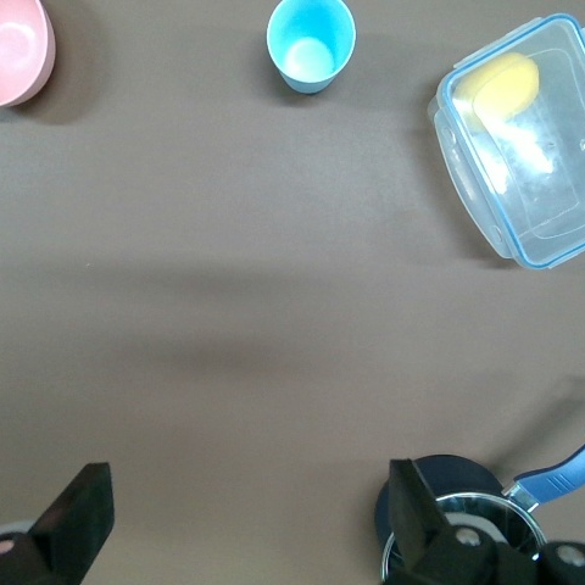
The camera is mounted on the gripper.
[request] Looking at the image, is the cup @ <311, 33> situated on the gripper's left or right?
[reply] Right.
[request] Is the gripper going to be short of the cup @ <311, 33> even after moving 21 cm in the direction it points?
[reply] Yes.
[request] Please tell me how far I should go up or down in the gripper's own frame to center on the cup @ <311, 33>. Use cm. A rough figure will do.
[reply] 28 cm up.
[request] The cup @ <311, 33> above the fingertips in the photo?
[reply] Yes.
